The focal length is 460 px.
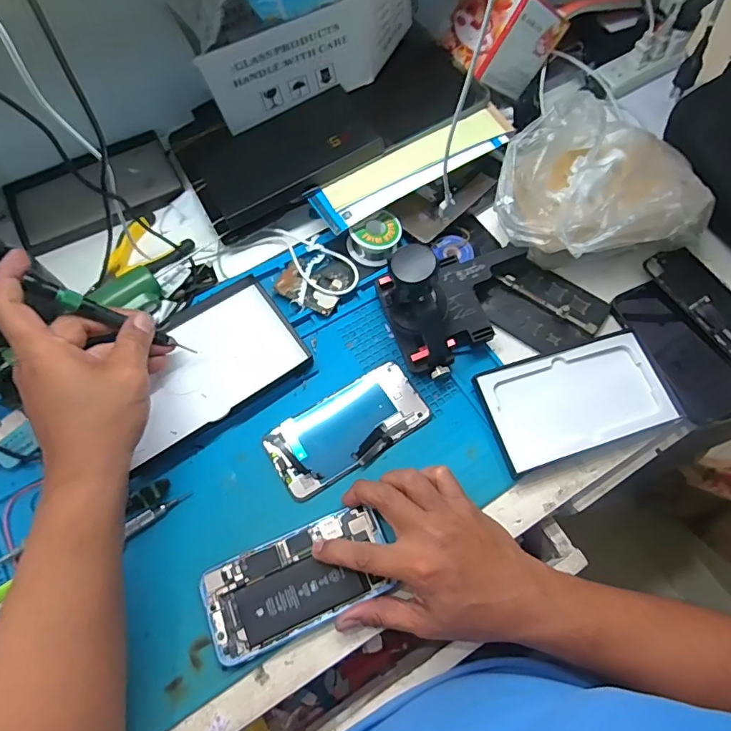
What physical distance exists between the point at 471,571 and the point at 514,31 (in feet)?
1.821

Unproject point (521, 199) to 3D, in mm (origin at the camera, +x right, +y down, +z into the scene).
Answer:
(150, -157, 440)

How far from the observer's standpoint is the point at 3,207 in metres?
0.527

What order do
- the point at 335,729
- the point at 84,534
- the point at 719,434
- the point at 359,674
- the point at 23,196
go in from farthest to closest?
the point at 719,434
the point at 23,196
the point at 359,674
the point at 335,729
the point at 84,534

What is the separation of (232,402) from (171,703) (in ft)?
0.773

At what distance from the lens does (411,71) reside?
61.3cm

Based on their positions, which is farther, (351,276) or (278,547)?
(351,276)

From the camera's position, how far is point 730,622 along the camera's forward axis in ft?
1.136

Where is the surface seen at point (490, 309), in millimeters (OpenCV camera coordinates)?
(129, -56, 472)

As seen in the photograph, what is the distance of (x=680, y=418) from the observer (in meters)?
0.416

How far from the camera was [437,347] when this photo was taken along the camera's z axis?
40.0 centimetres

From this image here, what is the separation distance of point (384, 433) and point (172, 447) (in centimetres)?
18.7

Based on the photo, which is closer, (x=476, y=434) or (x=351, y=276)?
(x=476, y=434)

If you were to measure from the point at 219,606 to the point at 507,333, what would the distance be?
353 millimetres

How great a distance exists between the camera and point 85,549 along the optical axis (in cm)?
30.4

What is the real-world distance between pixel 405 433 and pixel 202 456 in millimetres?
184

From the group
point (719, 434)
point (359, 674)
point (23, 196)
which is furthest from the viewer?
point (719, 434)

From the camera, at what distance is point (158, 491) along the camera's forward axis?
0.397 m

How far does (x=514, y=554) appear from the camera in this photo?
35.3cm

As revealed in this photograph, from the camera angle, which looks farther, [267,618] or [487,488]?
[487,488]

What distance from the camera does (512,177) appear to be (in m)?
0.437

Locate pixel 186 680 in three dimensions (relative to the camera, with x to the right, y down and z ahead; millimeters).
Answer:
(-135, 239, 352)

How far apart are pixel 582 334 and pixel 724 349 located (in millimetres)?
136
